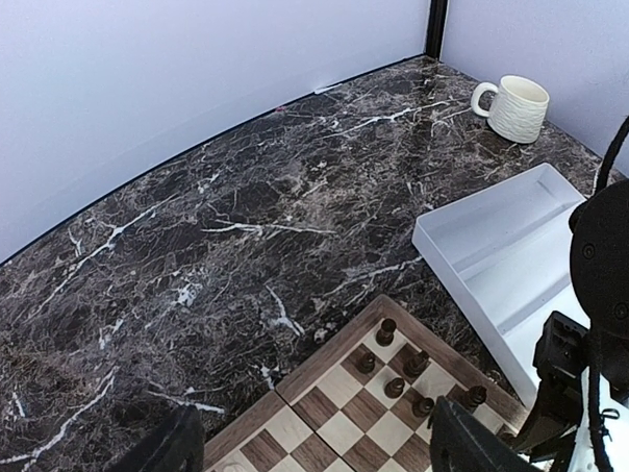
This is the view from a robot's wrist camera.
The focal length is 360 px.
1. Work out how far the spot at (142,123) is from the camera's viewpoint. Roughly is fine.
around 50 cm
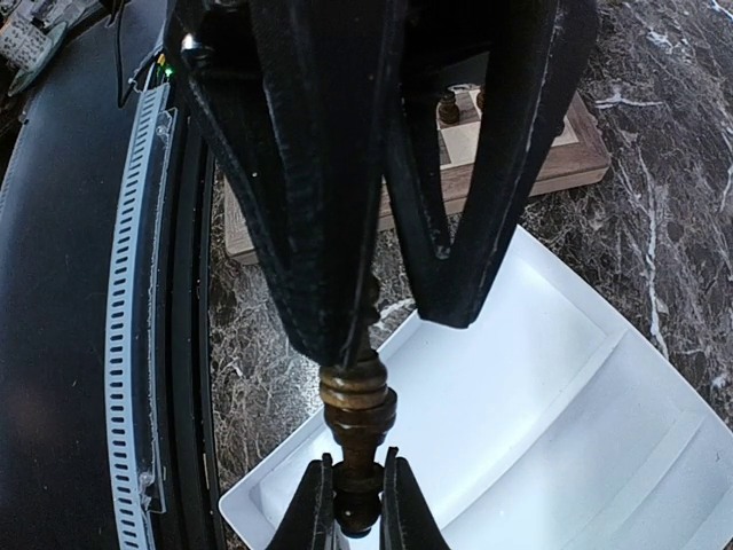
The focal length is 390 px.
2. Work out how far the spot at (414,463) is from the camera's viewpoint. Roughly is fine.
around 23 cm
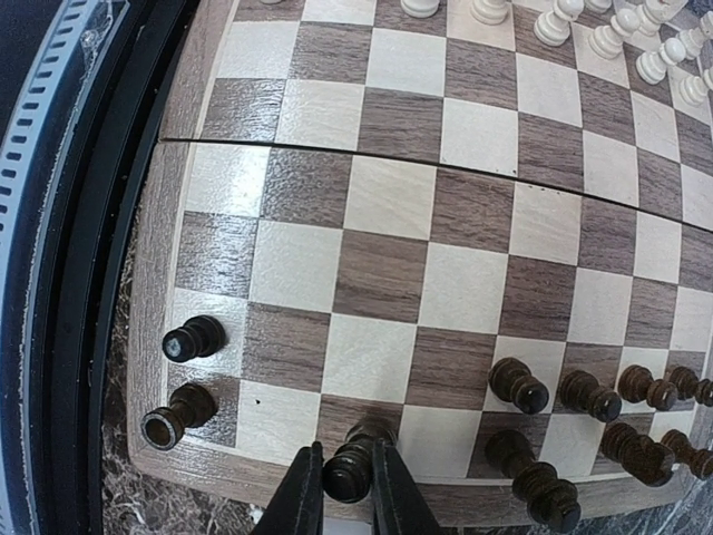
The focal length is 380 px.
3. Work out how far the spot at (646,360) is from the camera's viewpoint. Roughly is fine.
around 13 cm
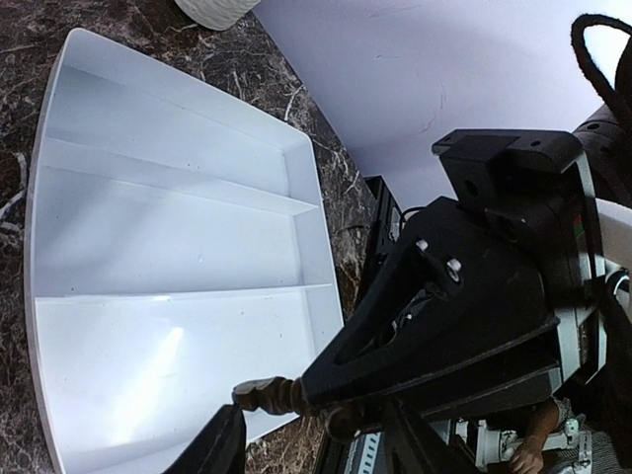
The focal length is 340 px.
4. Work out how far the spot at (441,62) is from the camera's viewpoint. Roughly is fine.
around 46 cm
